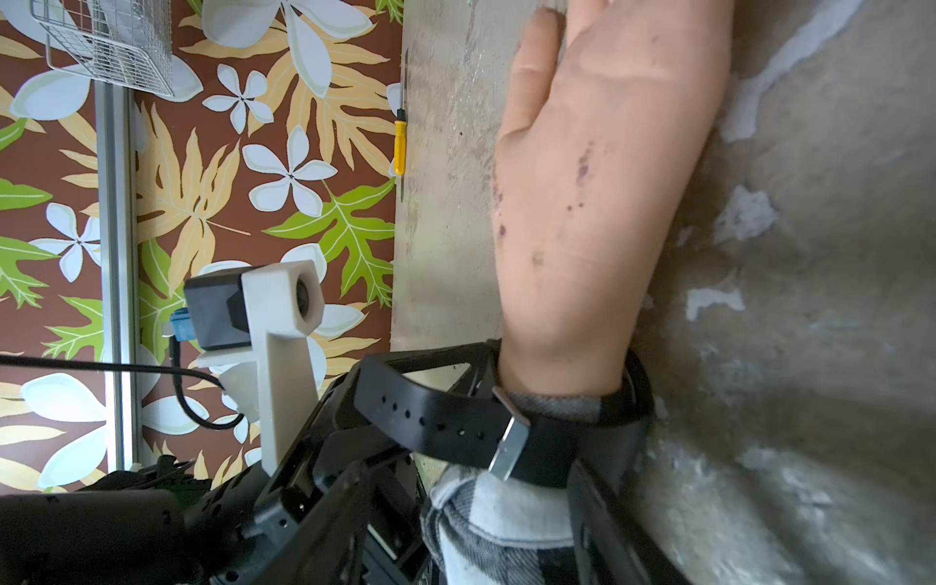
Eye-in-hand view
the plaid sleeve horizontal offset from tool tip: Right 0.9 centimetres
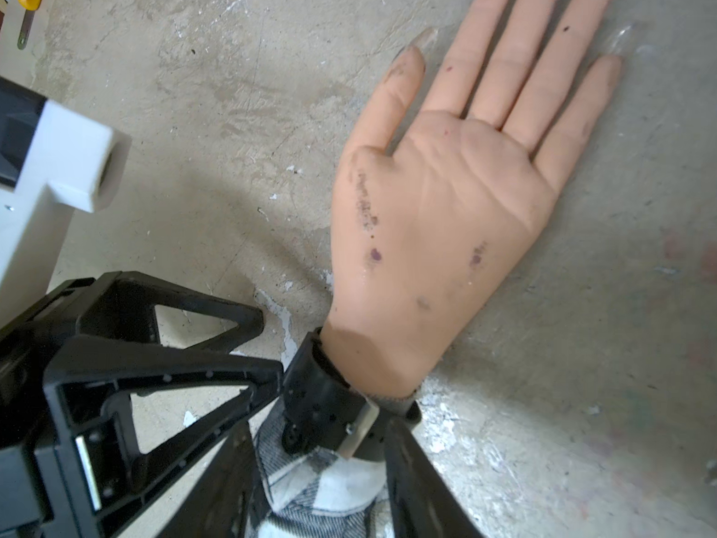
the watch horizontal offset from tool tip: Right 0.6 centimetres
